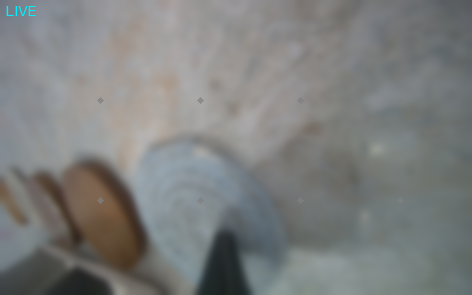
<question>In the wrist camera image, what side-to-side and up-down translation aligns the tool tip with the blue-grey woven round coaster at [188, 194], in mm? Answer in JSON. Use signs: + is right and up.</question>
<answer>{"right_mm": -19, "up_mm": 20}</answer>
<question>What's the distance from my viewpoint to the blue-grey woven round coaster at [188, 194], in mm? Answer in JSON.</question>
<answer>{"answer_mm": 98}</answer>
